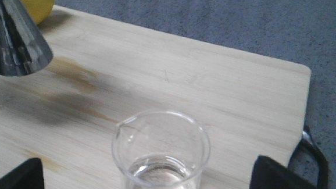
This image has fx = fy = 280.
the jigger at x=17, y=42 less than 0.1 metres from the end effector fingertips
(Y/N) N.
